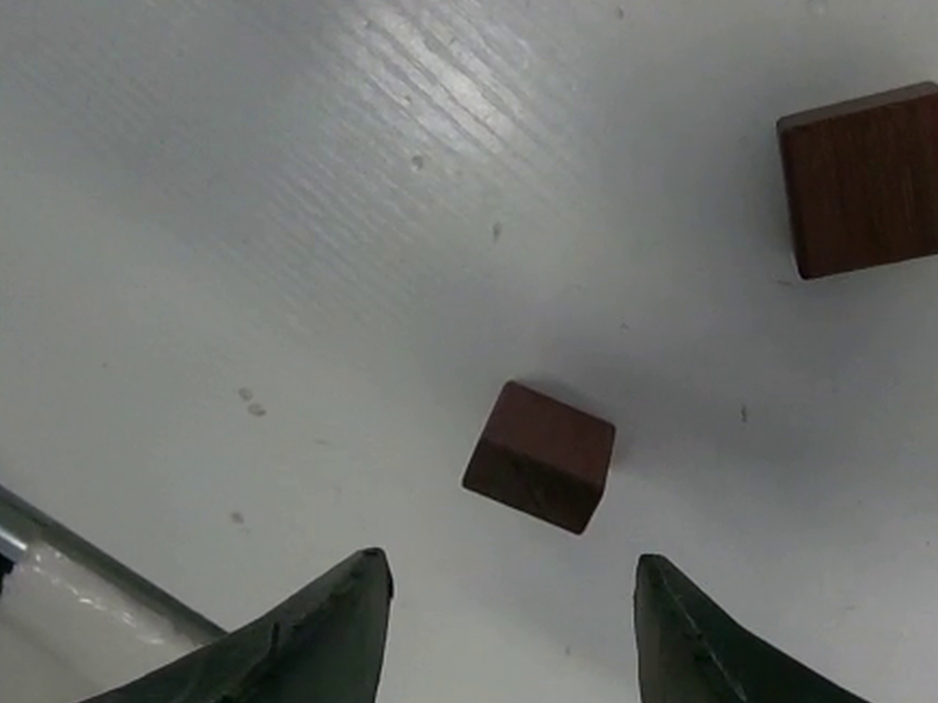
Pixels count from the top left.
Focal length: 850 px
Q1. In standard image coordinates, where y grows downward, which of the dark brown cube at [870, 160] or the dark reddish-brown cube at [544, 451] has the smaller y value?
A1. the dark brown cube

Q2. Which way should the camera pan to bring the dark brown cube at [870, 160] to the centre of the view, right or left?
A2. right

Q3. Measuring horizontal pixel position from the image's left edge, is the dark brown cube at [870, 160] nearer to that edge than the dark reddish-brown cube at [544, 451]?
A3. no

